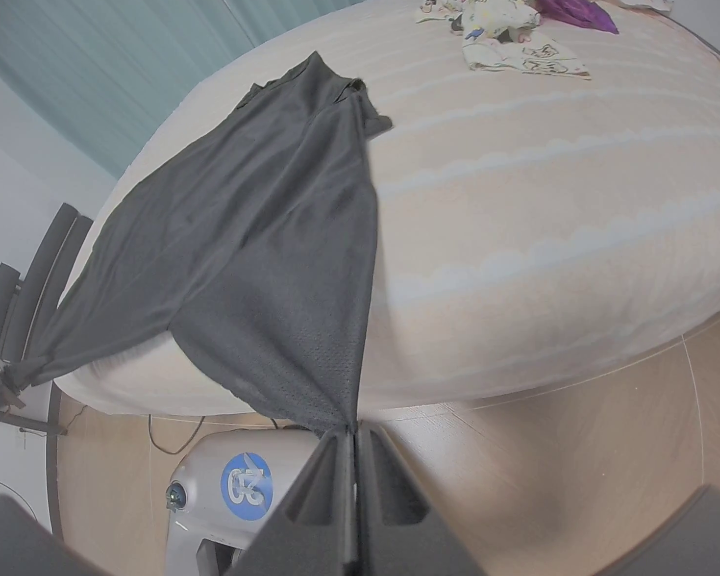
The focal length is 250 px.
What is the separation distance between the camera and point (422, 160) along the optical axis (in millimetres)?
178

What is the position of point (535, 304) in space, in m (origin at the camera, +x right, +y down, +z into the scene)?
(0.099, 0.009, 0.127)

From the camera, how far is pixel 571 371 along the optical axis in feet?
0.588

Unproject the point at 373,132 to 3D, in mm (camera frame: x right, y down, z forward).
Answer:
(14, -142, 213)

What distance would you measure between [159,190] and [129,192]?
200 millimetres

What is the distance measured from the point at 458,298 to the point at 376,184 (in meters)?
0.101

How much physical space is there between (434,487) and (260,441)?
1.134 ft

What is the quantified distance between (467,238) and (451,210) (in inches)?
0.91

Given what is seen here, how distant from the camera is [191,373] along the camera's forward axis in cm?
18.7

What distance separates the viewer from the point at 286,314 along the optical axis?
14.7 cm

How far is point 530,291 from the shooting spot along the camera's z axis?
4.98 inches

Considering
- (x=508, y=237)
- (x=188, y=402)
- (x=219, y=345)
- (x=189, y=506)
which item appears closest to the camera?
(x=508, y=237)

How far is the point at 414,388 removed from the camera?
17.4cm

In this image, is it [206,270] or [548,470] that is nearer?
[206,270]

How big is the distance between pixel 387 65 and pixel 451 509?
74.4 cm

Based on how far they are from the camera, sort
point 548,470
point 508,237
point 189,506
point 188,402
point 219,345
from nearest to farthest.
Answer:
point 508,237, point 219,345, point 188,402, point 189,506, point 548,470

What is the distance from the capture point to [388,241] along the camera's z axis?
154 millimetres

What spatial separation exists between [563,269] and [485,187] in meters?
0.070

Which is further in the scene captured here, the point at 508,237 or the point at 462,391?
the point at 462,391

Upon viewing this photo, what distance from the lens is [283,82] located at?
30.8 centimetres

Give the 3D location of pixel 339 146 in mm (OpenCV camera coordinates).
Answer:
(-16, -118, 195)

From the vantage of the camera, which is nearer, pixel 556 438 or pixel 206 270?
pixel 206 270

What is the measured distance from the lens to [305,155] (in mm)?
194
